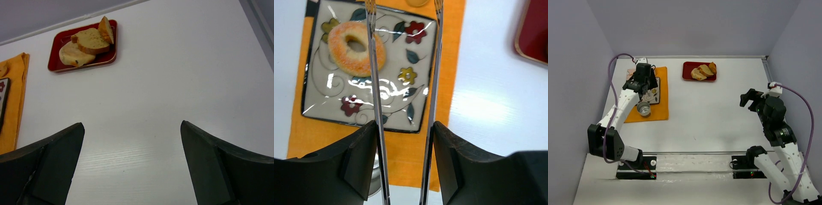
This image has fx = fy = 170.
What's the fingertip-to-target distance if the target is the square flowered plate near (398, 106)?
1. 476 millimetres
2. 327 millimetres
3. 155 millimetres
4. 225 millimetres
3
